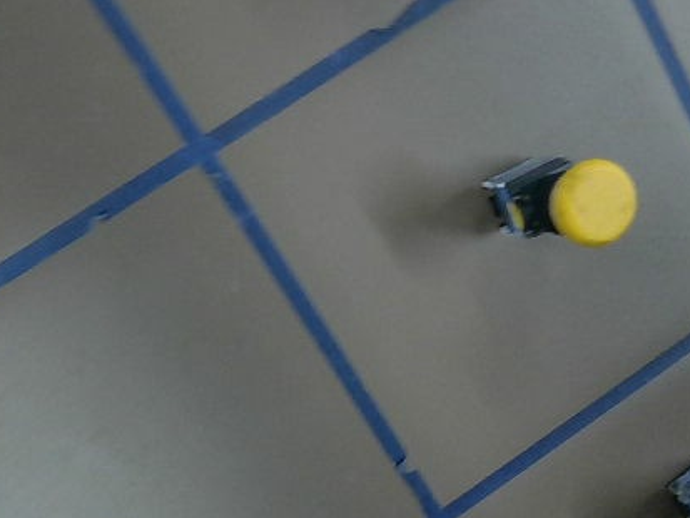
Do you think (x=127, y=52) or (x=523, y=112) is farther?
(x=523, y=112)

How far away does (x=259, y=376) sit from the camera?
394mm

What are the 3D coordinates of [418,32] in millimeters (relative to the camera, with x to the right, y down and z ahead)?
(36, -112, 389)

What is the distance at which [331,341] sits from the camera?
1.316 feet

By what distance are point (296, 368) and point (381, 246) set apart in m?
0.076

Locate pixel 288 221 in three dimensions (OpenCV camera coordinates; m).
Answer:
(-0.028, -0.019, 0.386)

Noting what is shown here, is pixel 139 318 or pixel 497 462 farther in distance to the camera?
pixel 497 462

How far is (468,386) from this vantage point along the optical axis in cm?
42.5

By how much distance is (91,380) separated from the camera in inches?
14.67

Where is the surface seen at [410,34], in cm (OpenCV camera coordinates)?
(3.2, -11.1, 38.8)

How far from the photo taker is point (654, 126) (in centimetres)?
43.0

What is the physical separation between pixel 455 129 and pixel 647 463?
0.228 metres

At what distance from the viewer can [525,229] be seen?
376mm

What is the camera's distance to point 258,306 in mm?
388

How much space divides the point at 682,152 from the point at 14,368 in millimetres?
367

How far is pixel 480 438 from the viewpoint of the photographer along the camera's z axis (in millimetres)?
431

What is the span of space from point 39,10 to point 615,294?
33.0 cm

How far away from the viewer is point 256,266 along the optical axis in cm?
38.5

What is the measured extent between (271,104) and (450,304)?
5.53 inches

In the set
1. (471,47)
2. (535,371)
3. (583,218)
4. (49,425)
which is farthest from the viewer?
(535,371)

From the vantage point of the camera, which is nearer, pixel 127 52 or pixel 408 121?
pixel 127 52

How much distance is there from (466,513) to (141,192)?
0.249 meters

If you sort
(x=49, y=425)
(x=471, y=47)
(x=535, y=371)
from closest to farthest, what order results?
(x=49, y=425) → (x=471, y=47) → (x=535, y=371)
